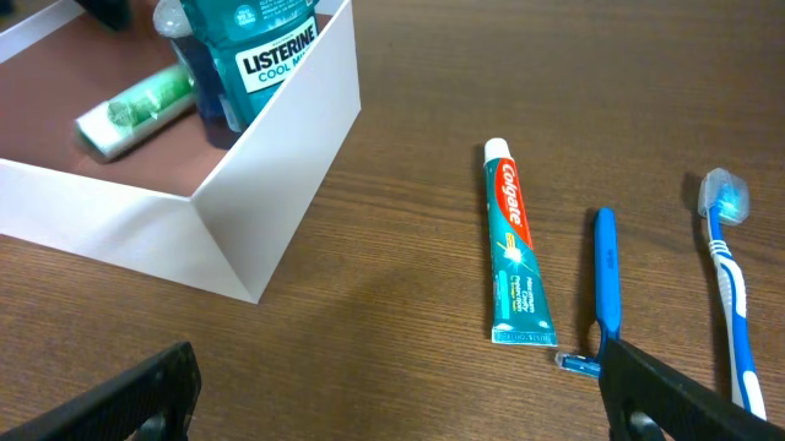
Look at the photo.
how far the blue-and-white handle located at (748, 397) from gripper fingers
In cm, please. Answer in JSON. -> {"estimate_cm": 19.5}
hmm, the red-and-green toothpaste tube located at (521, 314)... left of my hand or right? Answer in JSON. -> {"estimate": "right"}
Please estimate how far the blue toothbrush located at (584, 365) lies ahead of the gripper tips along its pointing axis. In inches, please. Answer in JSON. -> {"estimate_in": 3.0}
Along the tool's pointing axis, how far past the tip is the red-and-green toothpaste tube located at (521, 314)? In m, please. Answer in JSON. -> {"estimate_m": 0.099}
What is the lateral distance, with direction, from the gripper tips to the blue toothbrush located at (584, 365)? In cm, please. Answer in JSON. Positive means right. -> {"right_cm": 9.6}
